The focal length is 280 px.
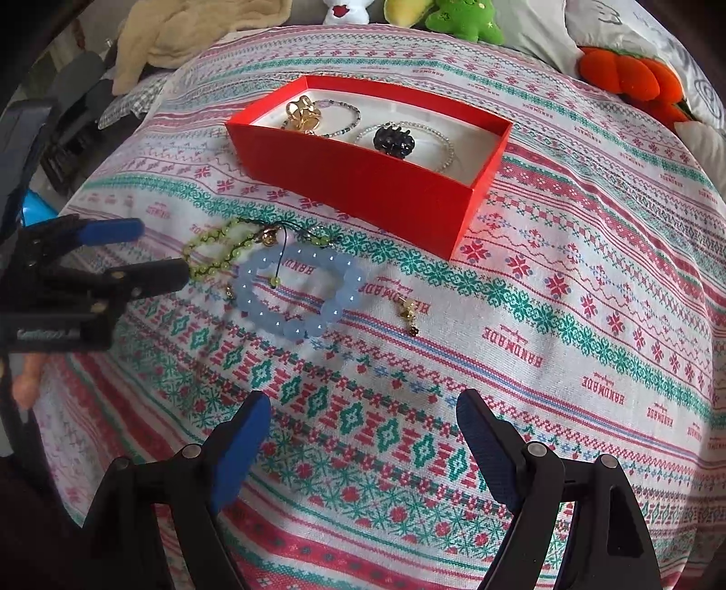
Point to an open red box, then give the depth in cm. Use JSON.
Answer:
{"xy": [363, 181], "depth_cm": 13.7}

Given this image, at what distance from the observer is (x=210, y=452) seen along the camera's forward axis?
0.067 meters

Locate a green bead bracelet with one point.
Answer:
[213,236]

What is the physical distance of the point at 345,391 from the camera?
0.422 ft

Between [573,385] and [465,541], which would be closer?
[465,541]

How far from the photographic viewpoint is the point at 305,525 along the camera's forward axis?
95mm

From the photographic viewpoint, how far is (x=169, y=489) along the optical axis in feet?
0.164

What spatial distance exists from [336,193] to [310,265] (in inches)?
1.90

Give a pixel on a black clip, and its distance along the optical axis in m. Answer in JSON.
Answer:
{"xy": [392, 140], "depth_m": 0.133}

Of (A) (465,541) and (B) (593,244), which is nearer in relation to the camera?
(A) (465,541)

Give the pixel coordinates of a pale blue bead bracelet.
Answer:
(295, 328)

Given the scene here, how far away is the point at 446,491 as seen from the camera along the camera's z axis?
0.104m

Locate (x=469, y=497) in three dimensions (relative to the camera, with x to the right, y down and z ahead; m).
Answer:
(0.048, 0.081, 0.103)

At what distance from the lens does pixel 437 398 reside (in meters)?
0.126

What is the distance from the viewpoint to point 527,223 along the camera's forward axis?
6.32 inches

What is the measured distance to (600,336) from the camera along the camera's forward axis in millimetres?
130

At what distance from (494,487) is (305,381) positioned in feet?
0.318

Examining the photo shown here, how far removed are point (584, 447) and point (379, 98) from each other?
10.66 inches

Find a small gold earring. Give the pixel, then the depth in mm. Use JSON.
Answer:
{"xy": [408, 312], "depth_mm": 142}

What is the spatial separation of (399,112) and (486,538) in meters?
0.262

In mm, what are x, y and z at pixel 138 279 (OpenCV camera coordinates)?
(-107, -19, 100)
